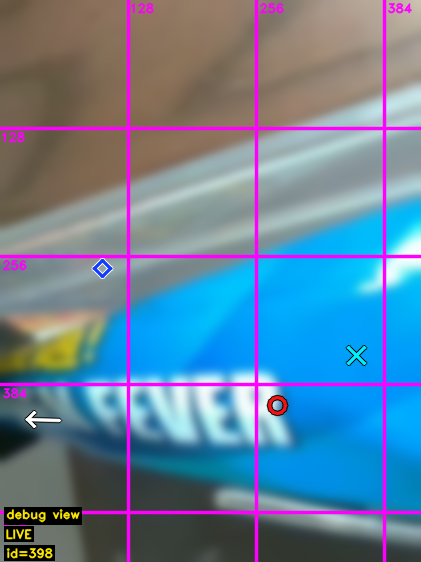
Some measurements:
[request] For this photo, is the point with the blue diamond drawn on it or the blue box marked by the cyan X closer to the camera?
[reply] The closer one is the blue box marked by the cyan X.
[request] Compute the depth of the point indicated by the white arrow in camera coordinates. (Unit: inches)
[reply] It's about 2.8 inches away.
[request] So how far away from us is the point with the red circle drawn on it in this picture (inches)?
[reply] 2.3 inches or so.
